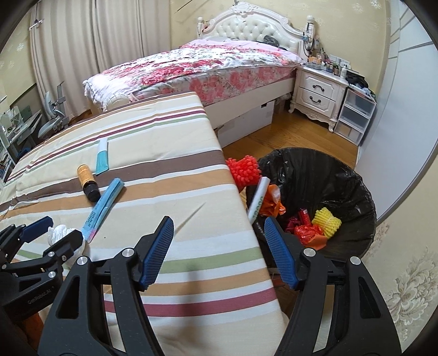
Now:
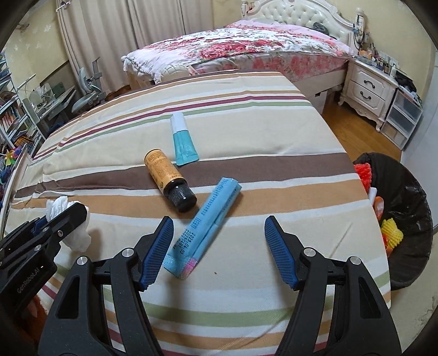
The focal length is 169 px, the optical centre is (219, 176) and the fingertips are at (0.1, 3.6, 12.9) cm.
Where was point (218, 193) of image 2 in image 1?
[109, 187]
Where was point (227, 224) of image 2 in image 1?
[114, 207]
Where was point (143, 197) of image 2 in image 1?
[76, 196]
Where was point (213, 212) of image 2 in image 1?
[104, 199]
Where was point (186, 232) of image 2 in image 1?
[91, 213]
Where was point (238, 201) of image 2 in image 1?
[123, 193]
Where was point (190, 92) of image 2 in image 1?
[118, 120]
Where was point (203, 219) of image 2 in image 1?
[100, 204]
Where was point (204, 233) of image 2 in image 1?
[99, 212]
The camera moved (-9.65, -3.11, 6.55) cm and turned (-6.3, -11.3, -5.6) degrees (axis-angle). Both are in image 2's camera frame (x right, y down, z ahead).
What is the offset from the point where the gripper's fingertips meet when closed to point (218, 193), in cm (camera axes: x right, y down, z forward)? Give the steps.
In image 1: (109, 187)
Lens distortion: too large to triangulate
Depth ≈ 13.1 cm
Right of the camera = (x − centre x) × depth / focal length = (218 − 219) × 13.1 / 169 = -0.1 cm
Down from the camera = (y − centre y) × depth / focal length = (193 − 176) × 13.1 / 169 = 1.3 cm
From the fingertips = (right, down, depth) − fingertips = (-0.1, 1.3, 13.1) − (0.1, 3.6, 12.9) = (-0.2, -2.3, 0.2) cm
Between the fingers? no
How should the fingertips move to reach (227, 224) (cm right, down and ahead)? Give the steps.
In image 1: (114, 207)
Lens distortion: too large to triangulate
Depth ≈ 12.7 cm
Right of the camera = (x − centre x) × depth / focal length = (227 − 219) × 12.7 / 169 = 0.6 cm
Down from the camera = (y − centre y) × depth / focal length = (224 − 176) × 12.7 / 169 = 3.6 cm
From the fingertips = (right, down, depth) − fingertips = (0.6, 3.6, 12.7) − (0.1, 3.6, 12.9) = (0.5, 0.0, -0.2) cm
Between the fingers? yes
